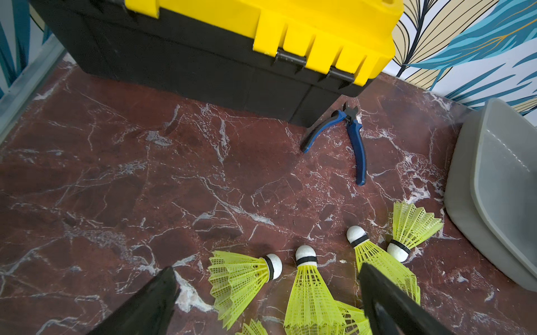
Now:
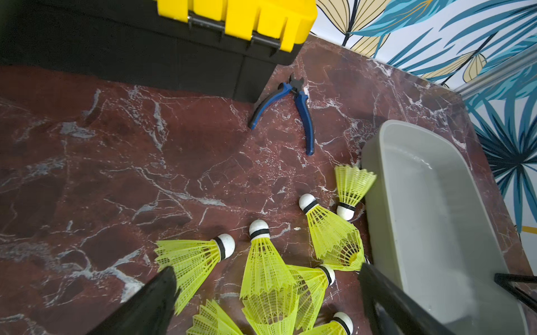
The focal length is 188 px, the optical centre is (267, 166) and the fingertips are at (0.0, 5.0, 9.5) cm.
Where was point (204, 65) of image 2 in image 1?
[272, 91]
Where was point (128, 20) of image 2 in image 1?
[223, 52]
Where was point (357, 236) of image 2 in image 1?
[413, 283]
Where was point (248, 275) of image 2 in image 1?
[295, 302]
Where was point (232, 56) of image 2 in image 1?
[300, 85]
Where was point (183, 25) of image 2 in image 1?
[268, 58]
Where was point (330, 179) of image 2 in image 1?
[380, 214]
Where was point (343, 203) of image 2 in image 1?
[398, 242]
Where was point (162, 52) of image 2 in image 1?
[240, 78]
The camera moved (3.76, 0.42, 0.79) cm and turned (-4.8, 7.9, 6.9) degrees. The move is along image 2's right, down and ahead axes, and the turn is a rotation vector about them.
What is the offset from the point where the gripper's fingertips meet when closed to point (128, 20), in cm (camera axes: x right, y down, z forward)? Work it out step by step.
Match in image 1: (223, 52)
Lens distortion: small
Without the rotation = (223, 52) rotated by (4.8, -7.9, -6.9) degrees = (175, 31)
Disparity in x = 175 - 128 = 47 px
Pixels from centre = 175 - 267 = -92 px
Depth = (focal length * move right - pixels from centre * move ahead) / disparity = (188 * 3.76 - (-92) * 0.79) / 47 = (706.88 - (-72.68)) / 47 = 779.56 / 47 = 16.6 cm
Right of the camera ~ -12.3 cm
Down from the camera ~ -12.2 cm
Offset = (right, down, depth) - fingertips = (-12.3, -12.2, 16.6) - (0.0, 5.0, 9.5) = (-12.3, -17.2, 7.1) cm
Between the fingers? no
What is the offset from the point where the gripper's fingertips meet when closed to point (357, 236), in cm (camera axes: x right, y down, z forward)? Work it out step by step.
Match in image 1: (413, 283)
Lens distortion: small
Without the rotation = (413, 283) rotated by (4.8, -7.9, -6.9) degrees = (381, 239)
Disparity in x = 381 - 357 = 24 px
Pixels from centre = 381 - 267 = 114 px
Depth = (focal length * move right - pixels from centre * move ahead) / disparity = (188 * 3.76 - 114 * 0.79) / 24 = (706.88 - 90.06) / 24 = 616.82 / 24 = 25.7 cm
Right of the camera ~ 12.2 cm
Down from the camera ~ 9.0 cm
Offset = (right, down, depth) - fingertips = (12.2, 9.0, 25.7) - (0.0, 5.0, 9.5) = (12.2, 4.0, 16.2) cm
Between the fingers? no
